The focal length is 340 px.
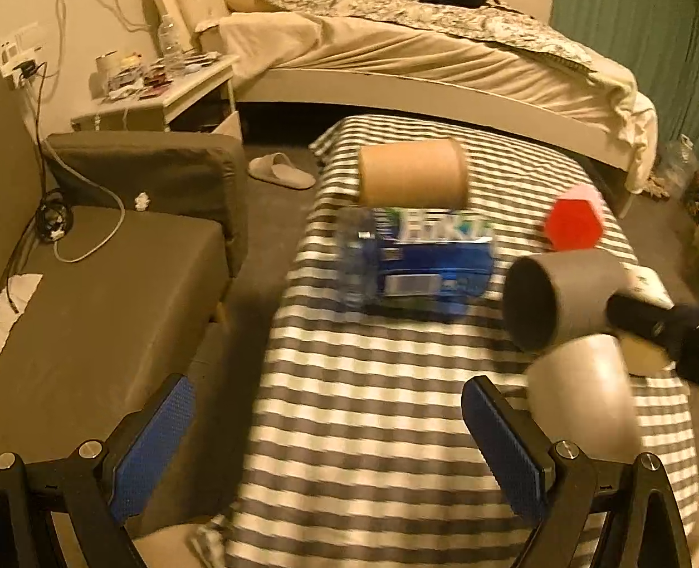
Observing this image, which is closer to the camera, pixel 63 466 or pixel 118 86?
pixel 63 466

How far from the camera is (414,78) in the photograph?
1.032m

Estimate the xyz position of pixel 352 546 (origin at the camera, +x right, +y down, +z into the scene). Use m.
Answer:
(0.004, 0.144, 0.149)

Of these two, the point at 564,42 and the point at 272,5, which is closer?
the point at 564,42

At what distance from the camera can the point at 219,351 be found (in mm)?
765

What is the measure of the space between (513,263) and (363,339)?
12.3 centimetres

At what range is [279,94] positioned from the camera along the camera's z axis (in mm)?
1132

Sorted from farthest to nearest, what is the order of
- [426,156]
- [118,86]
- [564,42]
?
[564,42] → [118,86] → [426,156]

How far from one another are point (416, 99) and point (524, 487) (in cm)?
125.9

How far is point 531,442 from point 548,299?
0.181 meters

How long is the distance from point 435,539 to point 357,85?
1.258m

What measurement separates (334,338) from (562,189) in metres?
0.381

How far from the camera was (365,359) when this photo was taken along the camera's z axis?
0.226 meters

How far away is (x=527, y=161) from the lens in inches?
16.88

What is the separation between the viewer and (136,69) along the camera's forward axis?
68.8cm

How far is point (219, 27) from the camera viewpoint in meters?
0.950

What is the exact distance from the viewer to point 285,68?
1.059 metres

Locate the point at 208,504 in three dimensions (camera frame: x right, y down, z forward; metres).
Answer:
(-0.272, 0.440, 0.537)

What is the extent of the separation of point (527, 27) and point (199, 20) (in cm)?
144.0

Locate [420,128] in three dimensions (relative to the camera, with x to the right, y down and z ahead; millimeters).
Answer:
(105, -224, 454)

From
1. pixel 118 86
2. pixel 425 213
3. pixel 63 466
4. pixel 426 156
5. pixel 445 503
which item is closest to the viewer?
pixel 63 466

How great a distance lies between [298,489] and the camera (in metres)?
0.168

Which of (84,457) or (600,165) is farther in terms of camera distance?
(600,165)
